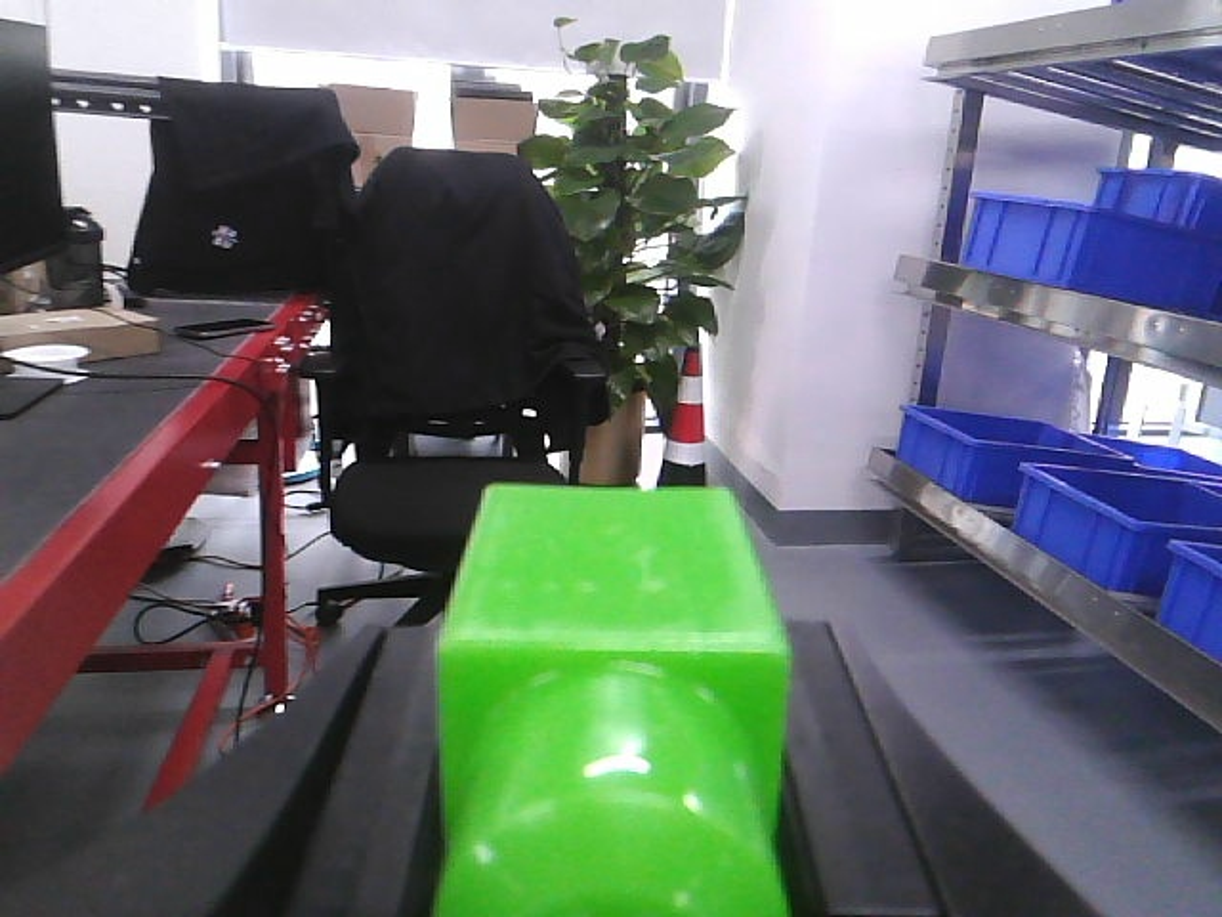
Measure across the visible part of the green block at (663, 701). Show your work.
Physical size ≈ 3.1 cm
Edges: (438, 700), (787, 703)
Size in the image = √((787 - 438)² + (703 - 700)²) = 349 px
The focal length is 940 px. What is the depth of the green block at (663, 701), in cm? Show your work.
Distance = focal length · physical size / size in the image = 940 · 3.1 / 349 = 8.3 cm
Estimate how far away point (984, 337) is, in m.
2.744
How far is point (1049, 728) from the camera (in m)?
1.966
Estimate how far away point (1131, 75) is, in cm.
205.5
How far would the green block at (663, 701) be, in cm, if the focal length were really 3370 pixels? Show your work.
Distance = focal length · physical size / size in the image = 3370 · 3.1 / 349 = 29.9 cm
